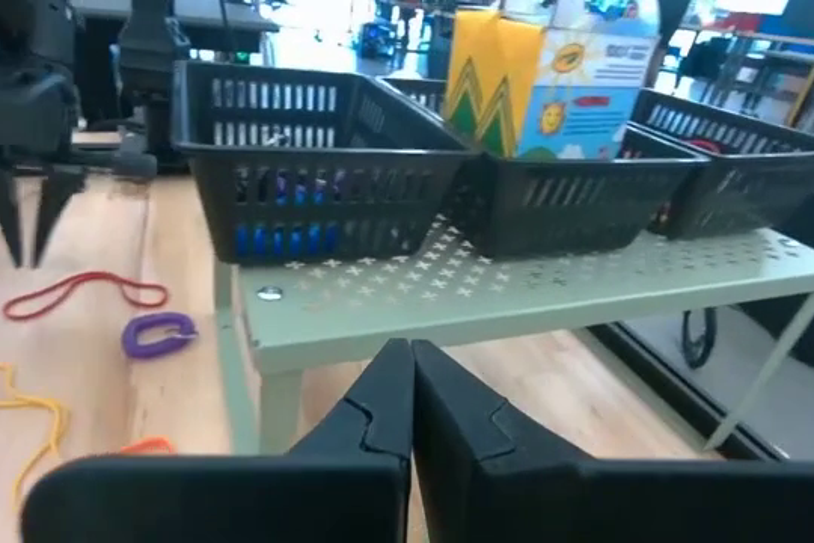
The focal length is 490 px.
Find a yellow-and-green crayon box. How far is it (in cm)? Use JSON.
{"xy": [549, 62], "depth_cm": 18.8}
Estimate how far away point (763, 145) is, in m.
0.295
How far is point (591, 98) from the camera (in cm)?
20.8
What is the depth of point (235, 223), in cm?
17.8
